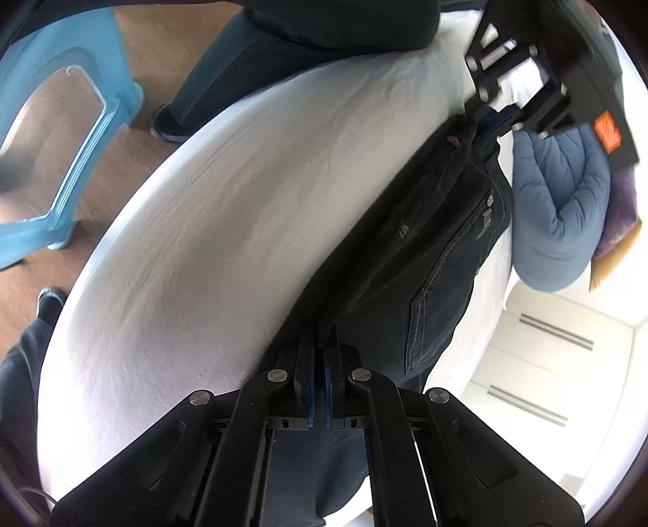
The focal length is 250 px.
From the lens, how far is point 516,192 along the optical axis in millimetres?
594

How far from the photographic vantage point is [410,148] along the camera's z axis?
0.132 metres

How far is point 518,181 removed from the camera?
58.7 centimetres

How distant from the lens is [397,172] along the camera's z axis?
0.429 feet

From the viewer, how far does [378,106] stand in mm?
110
